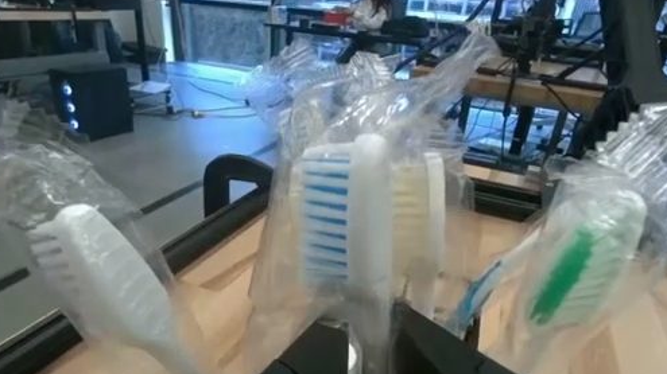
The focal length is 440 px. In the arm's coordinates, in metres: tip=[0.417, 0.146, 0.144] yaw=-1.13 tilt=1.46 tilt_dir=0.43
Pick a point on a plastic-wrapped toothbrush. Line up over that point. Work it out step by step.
Plastic-wrapped toothbrush: pixel (367, 207)
Going straight down, the gripper lands at: (370, 315)
Offset right in the image ≈ -0.005 m
Offset up in the image ≈ -0.005 m, ignoring height (the point only appears above the landing spot because of the viewpoint)
Image right, in the arm's axes = (cos(yaw), sin(yaw)) = (cos(-1.13), sin(-1.13)) = (0.427, -0.904)
Image up, in the arm's axes = (-sin(yaw), cos(yaw)) = (0.904, 0.427)
Move = offset right * image right + offset up * image up = -0.005 * (0.427, -0.904) + (-0.005) * (0.904, 0.427) = (-0.007, 0.002) m
New position = tip + move = (0.417, 0.146) + (-0.007, 0.002) = (0.410, 0.148) m
Length of the move = sqrt((-0.007)^2 + 0.002^2) = 0.007 m
Lined up before moving (within 0.02 m)? 0.007 < 0.02, so yes
